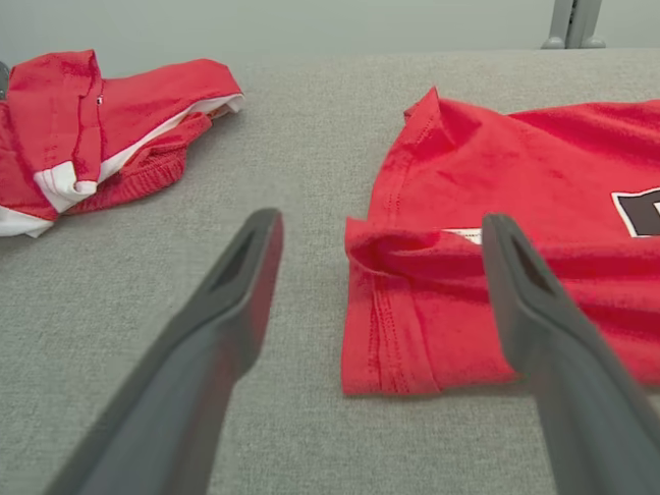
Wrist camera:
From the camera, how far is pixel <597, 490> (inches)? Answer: About 2.4 inches.
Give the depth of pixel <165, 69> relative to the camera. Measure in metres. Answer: Roughly 0.353 metres from the viewpoint.
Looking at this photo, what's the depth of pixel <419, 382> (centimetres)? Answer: It's 21.1 centimetres away.
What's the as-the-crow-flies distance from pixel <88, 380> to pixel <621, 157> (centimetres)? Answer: Just about 32.3 centimetres.
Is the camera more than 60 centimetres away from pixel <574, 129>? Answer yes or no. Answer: no
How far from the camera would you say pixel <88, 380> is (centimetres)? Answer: The camera is 24.0 centimetres from pixel <88, 380>.
